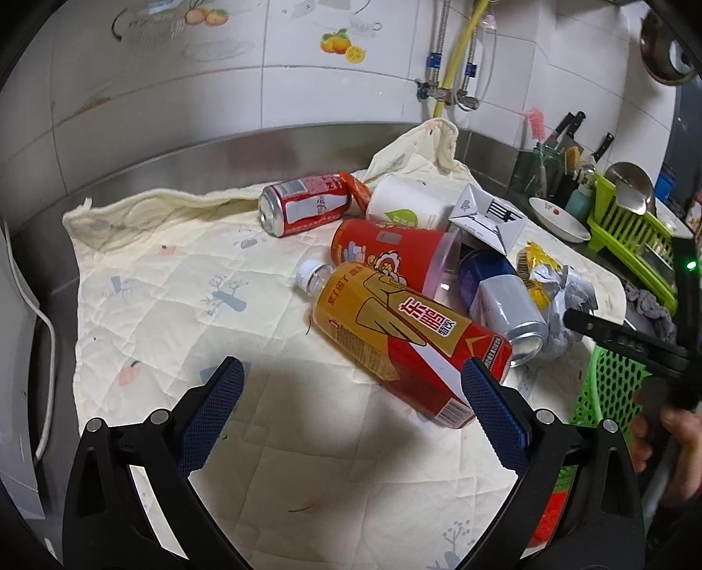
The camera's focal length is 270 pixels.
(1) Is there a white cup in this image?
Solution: Yes
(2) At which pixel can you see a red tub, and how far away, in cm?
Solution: (386,253), 23 cm
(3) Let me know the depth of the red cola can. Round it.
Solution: 31 cm
